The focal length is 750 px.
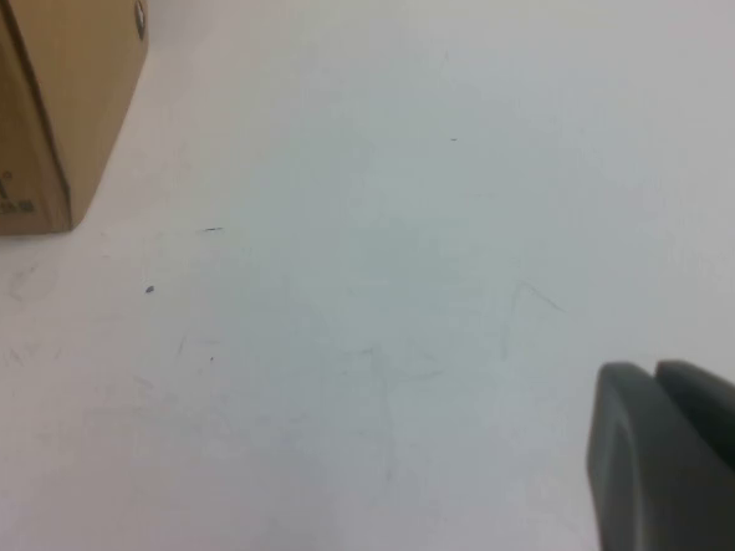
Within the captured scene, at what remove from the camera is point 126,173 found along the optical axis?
1.285ft

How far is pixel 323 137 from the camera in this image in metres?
0.416

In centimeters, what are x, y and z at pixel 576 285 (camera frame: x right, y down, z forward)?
(8.9, 0.4, 31.9)

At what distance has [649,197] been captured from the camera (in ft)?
1.200

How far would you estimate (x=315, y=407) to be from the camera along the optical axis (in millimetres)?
273

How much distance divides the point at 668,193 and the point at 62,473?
0.294 meters

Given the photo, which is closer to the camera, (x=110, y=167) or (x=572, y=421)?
(x=572, y=421)

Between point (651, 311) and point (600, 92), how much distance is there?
0.187 meters

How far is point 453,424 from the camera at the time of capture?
0.266 metres

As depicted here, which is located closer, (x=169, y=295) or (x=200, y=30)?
(x=169, y=295)

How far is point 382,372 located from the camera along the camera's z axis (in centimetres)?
28.5

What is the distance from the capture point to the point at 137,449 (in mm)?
262

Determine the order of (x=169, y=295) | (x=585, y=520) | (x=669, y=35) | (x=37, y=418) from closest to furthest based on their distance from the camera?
1. (x=585, y=520)
2. (x=37, y=418)
3. (x=169, y=295)
4. (x=669, y=35)

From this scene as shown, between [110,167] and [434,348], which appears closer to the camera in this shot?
[434,348]

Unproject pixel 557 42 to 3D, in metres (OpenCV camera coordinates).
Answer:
(0.125, -0.153, 0.498)

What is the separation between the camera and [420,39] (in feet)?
1.666

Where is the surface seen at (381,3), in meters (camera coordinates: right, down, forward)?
(0.010, -0.202, 0.557)

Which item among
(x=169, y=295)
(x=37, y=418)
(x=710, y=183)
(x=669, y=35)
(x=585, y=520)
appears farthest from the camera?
(x=669, y=35)

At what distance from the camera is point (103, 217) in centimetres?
36.4

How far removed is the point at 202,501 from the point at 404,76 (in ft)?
1.007

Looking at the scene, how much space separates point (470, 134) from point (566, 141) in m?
0.051

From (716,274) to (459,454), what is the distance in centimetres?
14.8

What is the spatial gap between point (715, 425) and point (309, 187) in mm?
300
